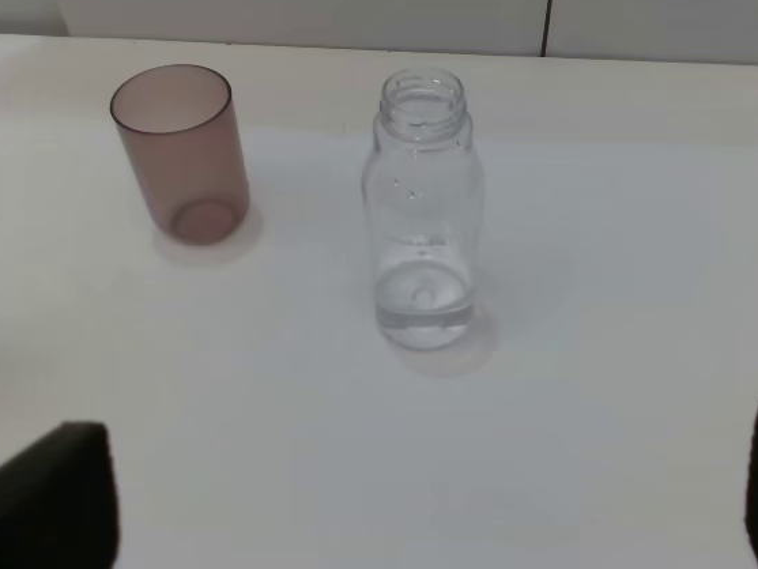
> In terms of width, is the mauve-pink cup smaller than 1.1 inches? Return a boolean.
false
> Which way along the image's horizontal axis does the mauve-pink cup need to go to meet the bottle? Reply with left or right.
right
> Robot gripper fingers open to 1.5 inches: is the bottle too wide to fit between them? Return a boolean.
true
